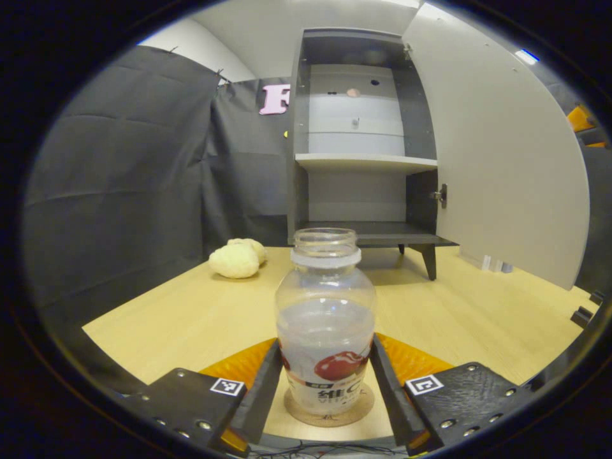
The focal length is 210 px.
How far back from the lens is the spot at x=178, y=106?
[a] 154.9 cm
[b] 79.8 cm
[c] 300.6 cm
b
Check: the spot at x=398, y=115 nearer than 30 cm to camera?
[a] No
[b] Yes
a
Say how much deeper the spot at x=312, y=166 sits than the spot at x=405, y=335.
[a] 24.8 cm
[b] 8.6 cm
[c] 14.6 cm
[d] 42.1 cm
a
